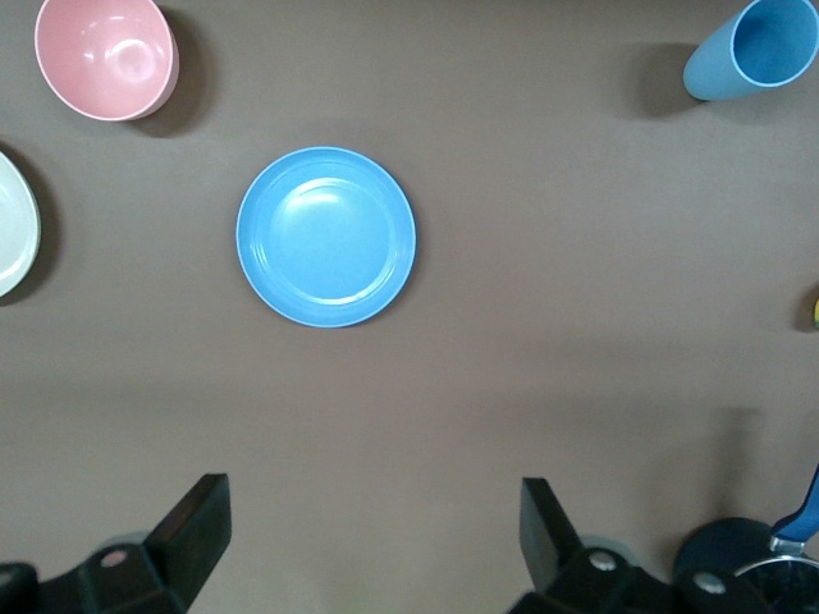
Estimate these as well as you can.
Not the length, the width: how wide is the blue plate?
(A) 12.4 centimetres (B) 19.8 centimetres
B
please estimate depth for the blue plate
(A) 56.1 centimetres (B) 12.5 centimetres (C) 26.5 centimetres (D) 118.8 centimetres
A
